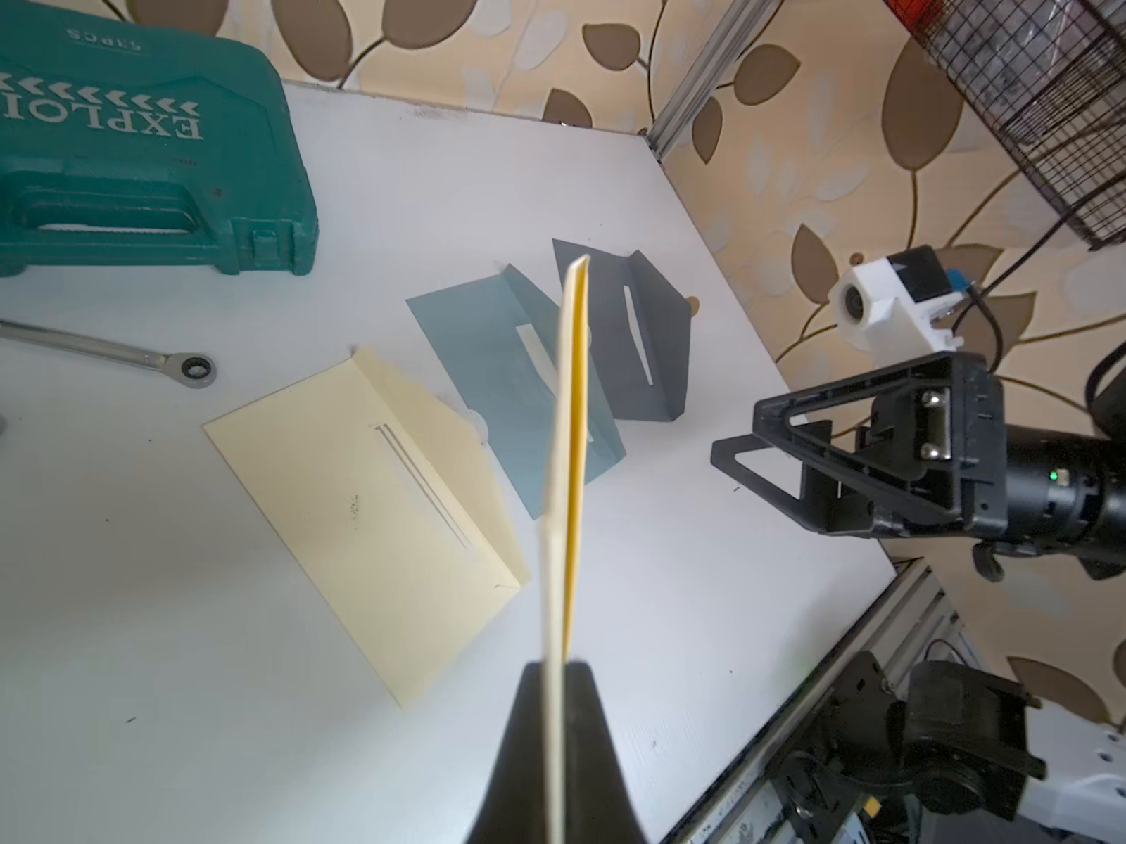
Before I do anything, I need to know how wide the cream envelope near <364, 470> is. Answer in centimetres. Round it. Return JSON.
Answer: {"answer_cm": 15}
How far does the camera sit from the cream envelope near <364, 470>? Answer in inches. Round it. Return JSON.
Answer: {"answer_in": 14}
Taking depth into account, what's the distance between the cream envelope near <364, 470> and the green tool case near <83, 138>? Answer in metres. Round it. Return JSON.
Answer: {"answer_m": 0.26}
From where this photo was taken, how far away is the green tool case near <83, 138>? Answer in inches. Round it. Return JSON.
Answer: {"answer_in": 12}
